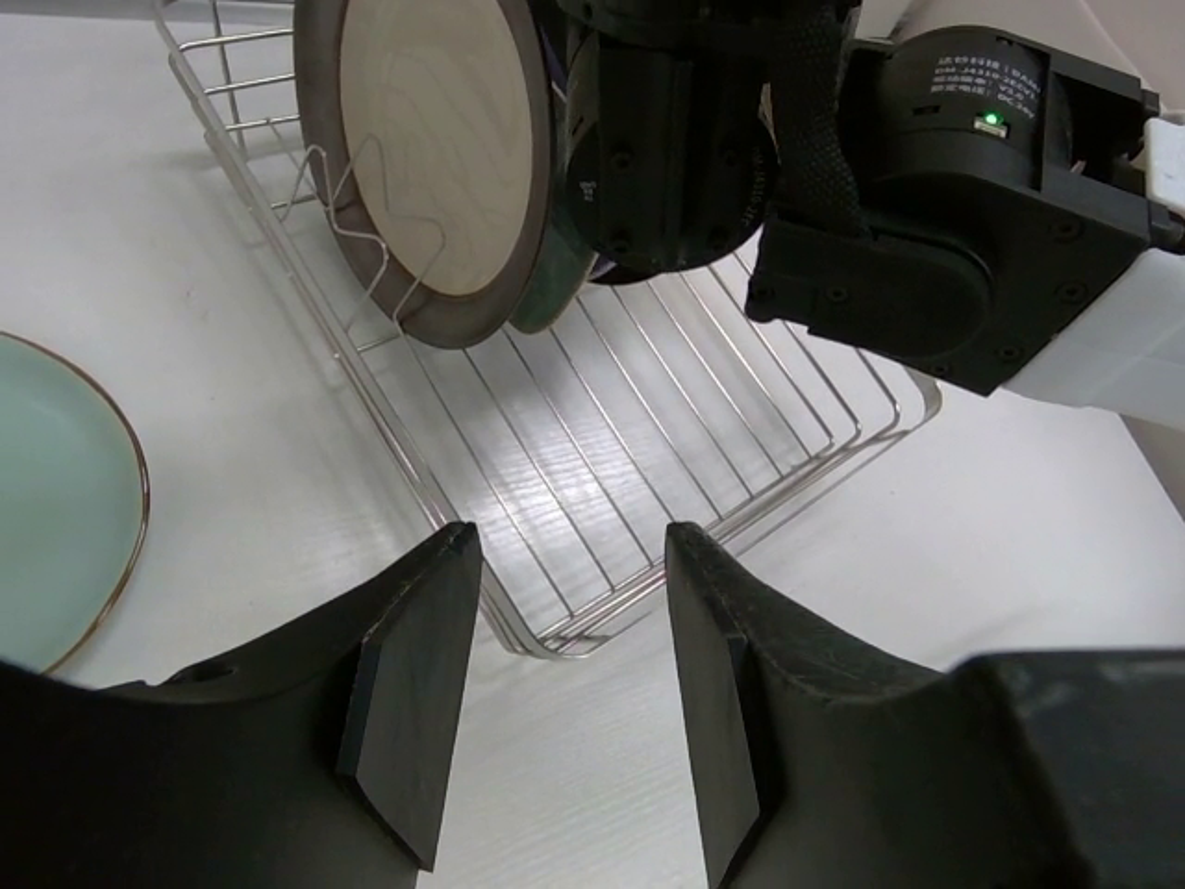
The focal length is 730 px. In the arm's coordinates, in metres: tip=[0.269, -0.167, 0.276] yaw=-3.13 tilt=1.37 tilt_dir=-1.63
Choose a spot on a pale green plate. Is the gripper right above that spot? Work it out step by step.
Pale green plate: at (58, 499)
Where the gripper would land: (417, 704)
Error right in the image ~ -0.181 m
Error up in the image ~ 0.084 m
Image right, in the arm's axes = (cos(yaw), sin(yaw)) = (cos(-3.13), sin(-3.13)) = (-1.000, -0.012)
Image up, in the arm's axes = (-sin(yaw), cos(yaw)) = (0.012, -1.000)
Move = error right * image right + error up * image up = -0.181 * (-1.000, -0.012) + 0.084 * (0.012, -1.000) = (0.182, -0.082) m
Target = tip + move = (0.269, -0.167) + (0.182, -0.082) = (0.451, -0.249) m
Length of the move = sqrt(0.182**2 + (-0.082)**2) = 0.200 m
Lined up (within 0.02 m)? 0.200 >= 0.02, so no
